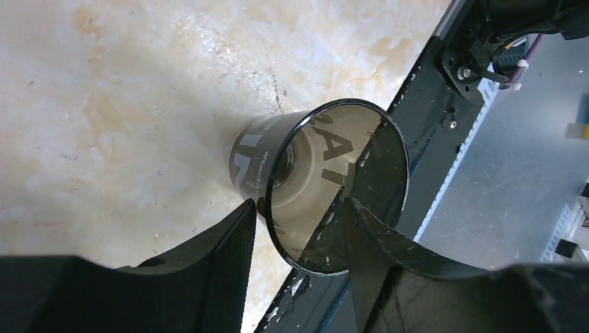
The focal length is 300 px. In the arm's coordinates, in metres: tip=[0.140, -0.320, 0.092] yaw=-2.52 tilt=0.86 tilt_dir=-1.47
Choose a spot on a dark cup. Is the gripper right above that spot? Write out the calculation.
Dark cup: at (319, 156)
Spot straight below the gripper: (243, 178)
Error right in the picture ≈ 0.045 m
Error up in the picture ≈ 0.017 m
Picture right, in the arm's axes = (cos(yaw), sin(yaw)) = (cos(-2.52), sin(-2.52)) = (-0.813, -0.582)
Picture up, in the arm's axes = (-sin(yaw), cos(yaw)) = (0.582, -0.813)
Move = error right · picture right + error up · picture up = 0.045 · (-0.813, -0.582) + 0.017 · (0.582, -0.813) = (-0.027, -0.040) m
New position = tip + move = (0.140, -0.320) + (-0.027, -0.040) = (0.113, -0.360) m
Distance to move = √((-0.027)² + (-0.040)²) = 0.048 m
Lined up (within 0.02 m)? 0.048 ≥ 0.02, so no
